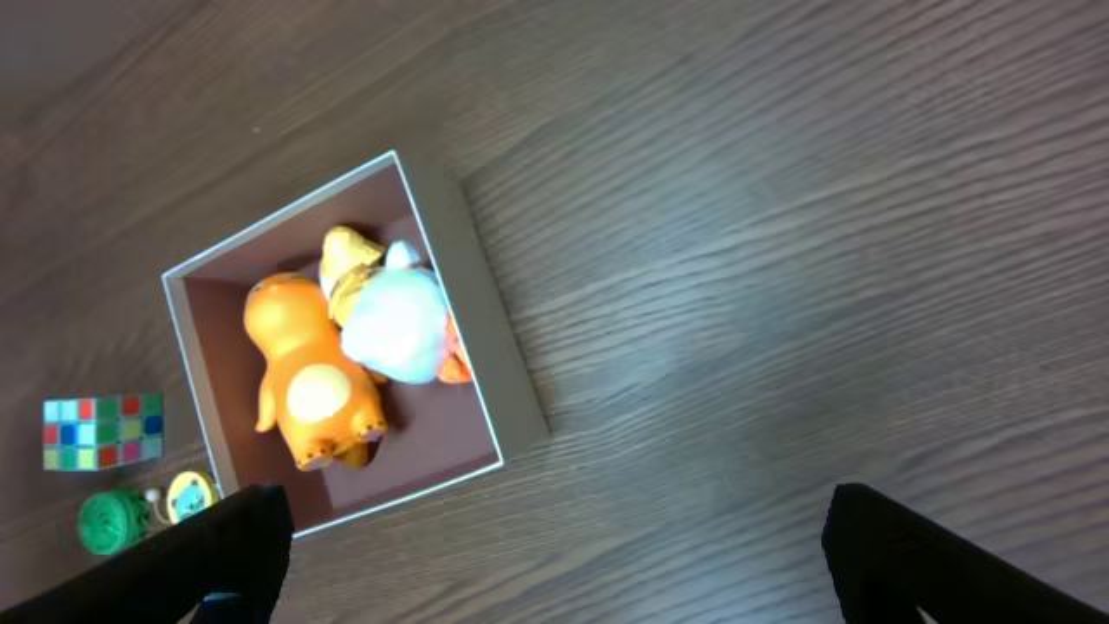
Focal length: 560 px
If the column index for the cube located at <101, 430> were accidentally copied from the yellow toy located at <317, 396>, would it be too large or too small, with columns numbered left to right? -> too large
If a sheet slid horizontally across the camera's lens and covered the cube located at <101, 430> before the yellow toy, which side did it come in from, left or right? -> left
